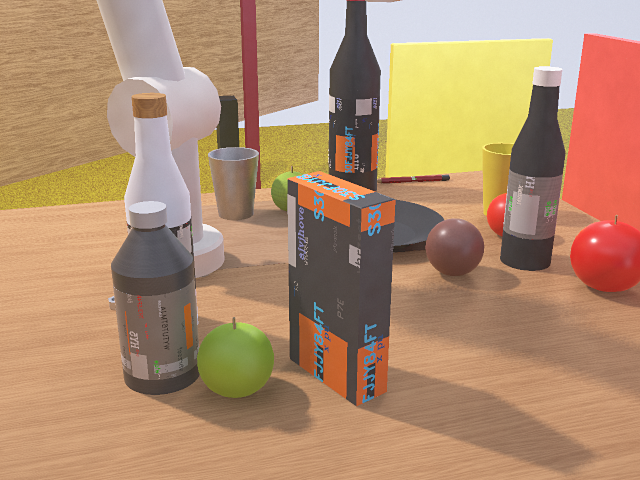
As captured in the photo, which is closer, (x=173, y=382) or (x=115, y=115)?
(x=173, y=382)

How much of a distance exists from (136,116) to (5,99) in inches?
147.74

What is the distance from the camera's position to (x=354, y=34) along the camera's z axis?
40.58 inches

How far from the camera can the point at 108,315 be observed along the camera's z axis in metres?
0.75

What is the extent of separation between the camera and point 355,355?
58.4 centimetres

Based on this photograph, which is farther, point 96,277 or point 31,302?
point 96,277

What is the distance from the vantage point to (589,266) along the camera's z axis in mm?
776

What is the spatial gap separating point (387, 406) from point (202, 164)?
4.02 metres

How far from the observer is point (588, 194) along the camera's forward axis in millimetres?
1242

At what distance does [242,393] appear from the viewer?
1.947 ft

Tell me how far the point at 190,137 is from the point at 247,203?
0.23m

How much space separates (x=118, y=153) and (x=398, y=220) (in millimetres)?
4008

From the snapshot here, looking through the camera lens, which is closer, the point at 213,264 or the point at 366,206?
the point at 366,206

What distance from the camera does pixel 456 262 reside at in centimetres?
80.5

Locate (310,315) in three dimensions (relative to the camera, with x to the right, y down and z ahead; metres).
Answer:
(-0.008, 0.065, 0.623)

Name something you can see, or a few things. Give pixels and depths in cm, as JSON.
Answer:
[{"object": "box", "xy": [340, 283], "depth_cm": 57.7}, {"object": "bottle", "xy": [155, 305], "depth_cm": 58.4}]

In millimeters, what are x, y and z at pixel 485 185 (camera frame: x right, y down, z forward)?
(232, -76, 1012)

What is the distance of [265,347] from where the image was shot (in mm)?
598
